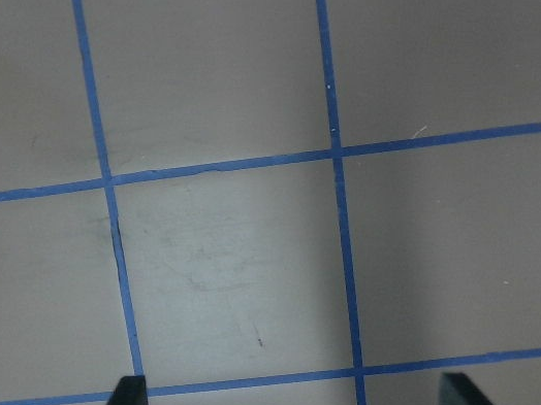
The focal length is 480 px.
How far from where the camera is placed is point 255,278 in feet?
1.68

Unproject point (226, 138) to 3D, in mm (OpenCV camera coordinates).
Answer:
(-46, -66, 495)

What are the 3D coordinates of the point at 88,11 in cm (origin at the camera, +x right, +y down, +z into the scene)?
(-18.4, -19.3, 47.9)

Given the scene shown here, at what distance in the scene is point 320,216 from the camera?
0.51m

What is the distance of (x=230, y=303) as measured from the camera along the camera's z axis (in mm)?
516

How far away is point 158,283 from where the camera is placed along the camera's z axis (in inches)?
20.21

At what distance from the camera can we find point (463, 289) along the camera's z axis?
1.685ft

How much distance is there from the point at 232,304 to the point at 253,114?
0.20 meters

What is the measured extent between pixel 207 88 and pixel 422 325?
340 millimetres

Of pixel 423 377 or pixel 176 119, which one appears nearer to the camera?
pixel 176 119

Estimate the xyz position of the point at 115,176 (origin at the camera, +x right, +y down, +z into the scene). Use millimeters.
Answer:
(-164, -27, 500)

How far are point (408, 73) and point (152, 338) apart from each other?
390mm

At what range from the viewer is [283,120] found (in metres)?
0.49

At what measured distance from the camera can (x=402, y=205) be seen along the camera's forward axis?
504 mm

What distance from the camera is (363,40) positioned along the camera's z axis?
0.48 m

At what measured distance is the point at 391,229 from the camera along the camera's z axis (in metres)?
0.51

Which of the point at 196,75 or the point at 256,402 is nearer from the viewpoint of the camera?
the point at 196,75

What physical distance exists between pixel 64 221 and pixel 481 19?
475 millimetres

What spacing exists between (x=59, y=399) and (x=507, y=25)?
62.1cm

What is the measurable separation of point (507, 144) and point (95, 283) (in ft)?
1.50
